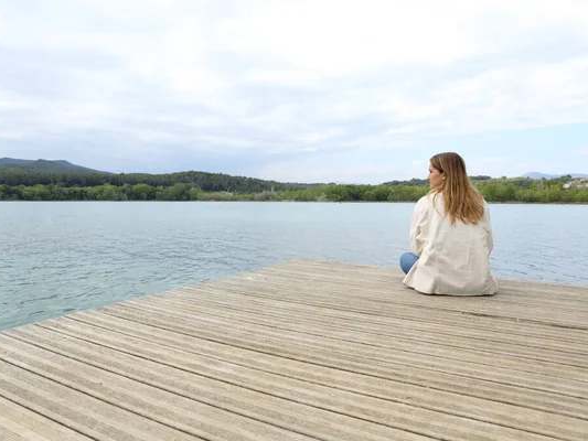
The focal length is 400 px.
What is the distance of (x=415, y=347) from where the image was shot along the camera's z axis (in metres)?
2.66

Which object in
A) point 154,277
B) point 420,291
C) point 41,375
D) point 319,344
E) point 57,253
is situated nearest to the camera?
point 41,375

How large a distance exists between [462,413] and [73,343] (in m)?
2.51

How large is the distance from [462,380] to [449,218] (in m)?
2.06

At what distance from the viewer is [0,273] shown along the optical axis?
12468 millimetres

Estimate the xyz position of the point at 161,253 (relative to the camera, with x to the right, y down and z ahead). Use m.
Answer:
(-5.94, 1.47, 18.04)

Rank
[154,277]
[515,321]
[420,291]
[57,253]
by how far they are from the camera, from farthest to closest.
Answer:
[57,253] > [154,277] > [420,291] > [515,321]

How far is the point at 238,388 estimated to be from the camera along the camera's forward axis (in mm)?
2059

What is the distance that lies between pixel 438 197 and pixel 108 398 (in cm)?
329

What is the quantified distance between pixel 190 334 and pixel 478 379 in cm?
198

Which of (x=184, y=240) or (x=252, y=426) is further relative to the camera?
(x=184, y=240)

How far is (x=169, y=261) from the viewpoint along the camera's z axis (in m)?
15.6

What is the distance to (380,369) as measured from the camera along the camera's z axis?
2292 millimetres

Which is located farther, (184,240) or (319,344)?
(184,240)

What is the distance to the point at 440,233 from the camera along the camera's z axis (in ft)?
12.7

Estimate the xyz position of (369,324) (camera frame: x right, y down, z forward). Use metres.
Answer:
(0.61, 0.85, 3.23)

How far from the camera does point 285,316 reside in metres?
3.49

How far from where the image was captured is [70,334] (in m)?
2.99

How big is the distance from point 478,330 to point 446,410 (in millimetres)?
1444

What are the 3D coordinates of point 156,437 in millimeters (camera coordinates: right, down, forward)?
(-555, 875, 1618)

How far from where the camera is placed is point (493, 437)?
1.56 metres

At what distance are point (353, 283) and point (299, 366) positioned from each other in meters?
2.65

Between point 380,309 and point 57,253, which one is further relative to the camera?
point 57,253
